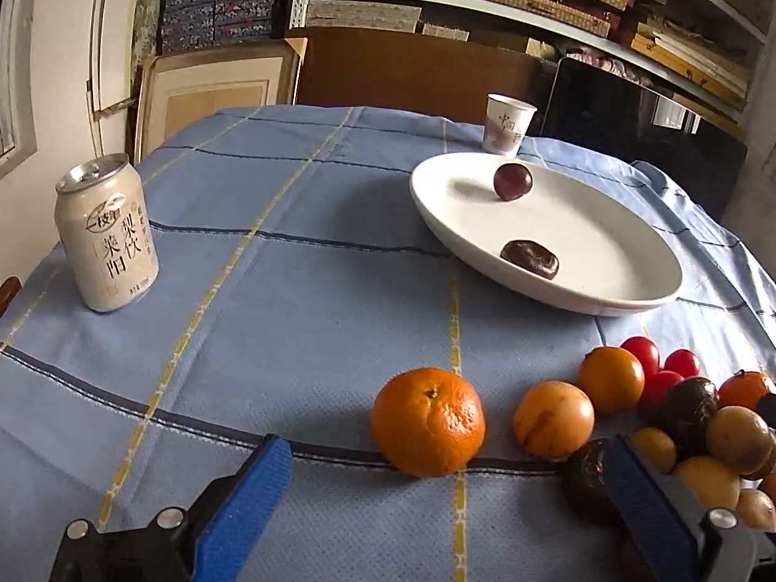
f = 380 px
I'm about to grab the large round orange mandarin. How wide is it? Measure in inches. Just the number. 1.8
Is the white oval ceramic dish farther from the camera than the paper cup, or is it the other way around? paper cup
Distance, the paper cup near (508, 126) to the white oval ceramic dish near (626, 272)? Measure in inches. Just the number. 11.3
